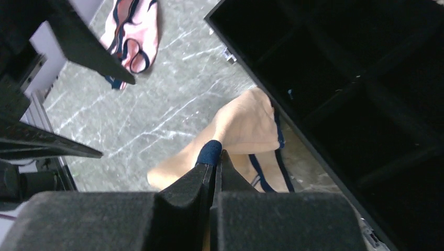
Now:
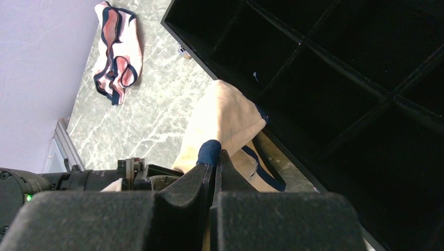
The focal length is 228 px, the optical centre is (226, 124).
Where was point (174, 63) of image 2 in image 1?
[196, 60]
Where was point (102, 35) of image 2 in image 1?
[115, 12]
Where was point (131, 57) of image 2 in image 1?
[144, 43]
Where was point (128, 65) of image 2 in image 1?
[140, 50]
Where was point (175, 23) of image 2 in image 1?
[221, 23]
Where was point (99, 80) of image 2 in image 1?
hidden
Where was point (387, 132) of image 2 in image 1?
[417, 173]
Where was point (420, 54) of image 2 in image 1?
out of view
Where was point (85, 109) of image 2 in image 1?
[73, 86]
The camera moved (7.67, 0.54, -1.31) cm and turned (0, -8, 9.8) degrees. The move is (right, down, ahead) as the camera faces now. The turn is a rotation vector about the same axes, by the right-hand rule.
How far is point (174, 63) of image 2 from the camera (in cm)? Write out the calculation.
Same point in image 1: (196, 60)
Lens distortion: small
Corrected for the turn = (196, 60) rotated by (0, 8, -9.8) degrees = (218, 64)
Disparity in x = 218 - 174 = 44 px
Pixels from centre = 218 - 226 = -8 px
Depth = (focal length × move right - pixels from centre × move ahead) / disparity = (228 × 7.67 - (-8) × (-1.31)) / 44 = (1748.76 - 10.48) / 44 = 1738.28 / 44 = 39.5 cm
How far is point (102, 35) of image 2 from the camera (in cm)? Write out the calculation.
Same point in image 1: (115, 12)
Lens distortion: small
Corrected for the turn = (115, 12) rotated by (0, 8, -9.8) degrees = (136, 35)
Disparity in x = 136 - 102 = 34 px
Pixels from centre = 136 - 226 = -90 px
Depth = (focal length × move right - pixels from centre × move ahead) / disparity = (228 × 7.67 - (-90) × (-1.31)) / 34 = (1748.76 - 117.9) / 34 = 1630.86 / 34 = 48.0 cm
